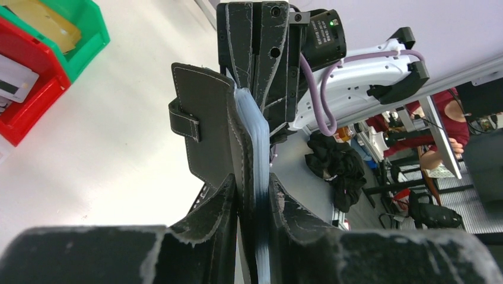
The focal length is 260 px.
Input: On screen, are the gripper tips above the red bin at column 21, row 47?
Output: No
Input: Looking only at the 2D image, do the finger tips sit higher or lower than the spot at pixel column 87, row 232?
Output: Higher
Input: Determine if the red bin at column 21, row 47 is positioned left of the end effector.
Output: Yes
